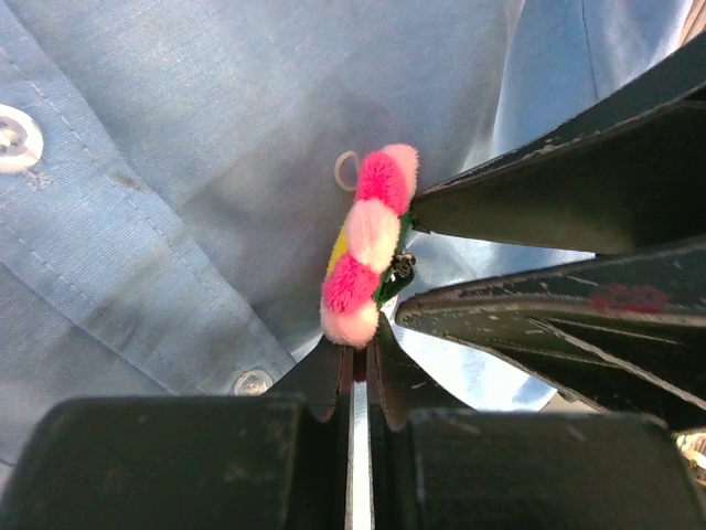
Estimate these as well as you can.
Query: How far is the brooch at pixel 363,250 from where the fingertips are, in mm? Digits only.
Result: 54
